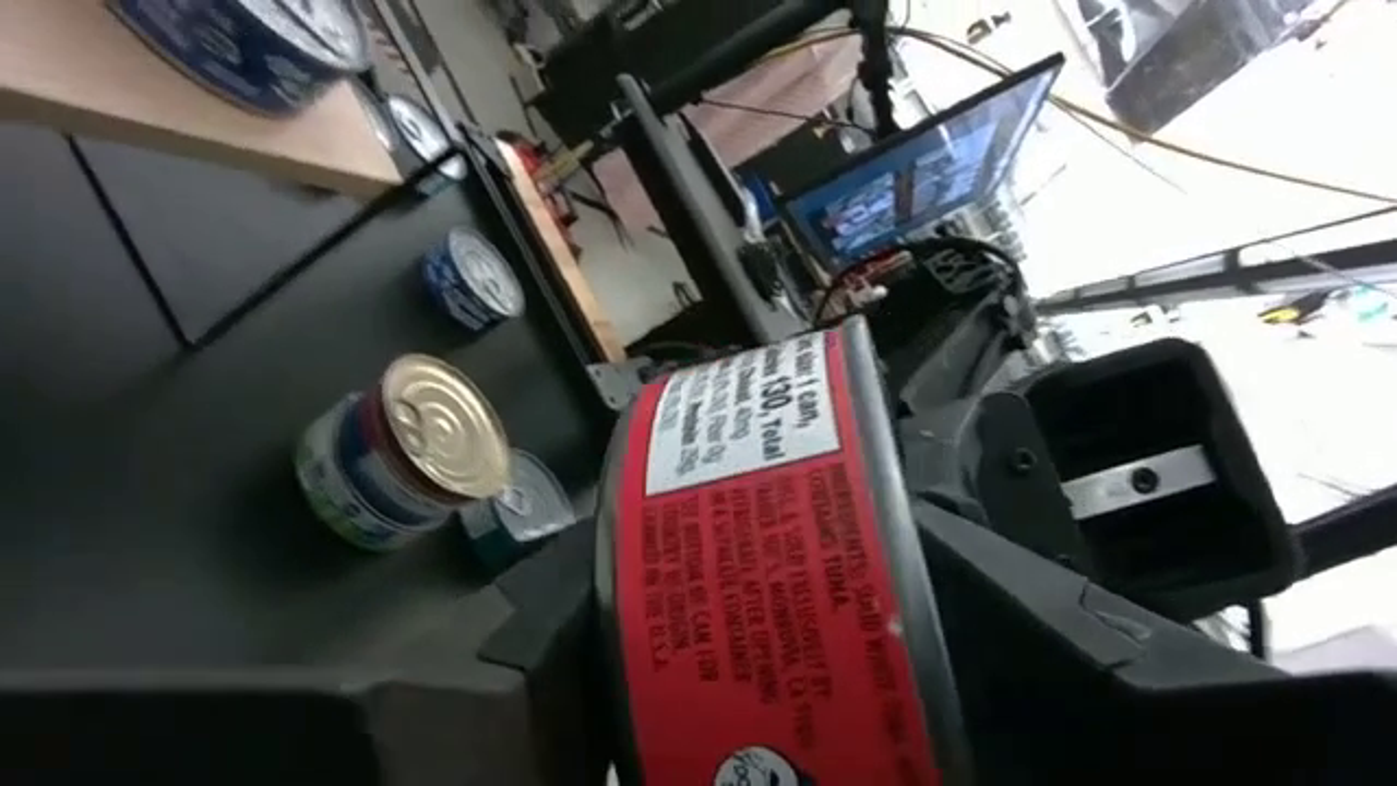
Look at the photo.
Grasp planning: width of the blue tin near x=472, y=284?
7.8 cm

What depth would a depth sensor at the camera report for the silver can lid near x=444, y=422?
38.0 cm

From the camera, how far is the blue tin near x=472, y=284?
56.9 cm

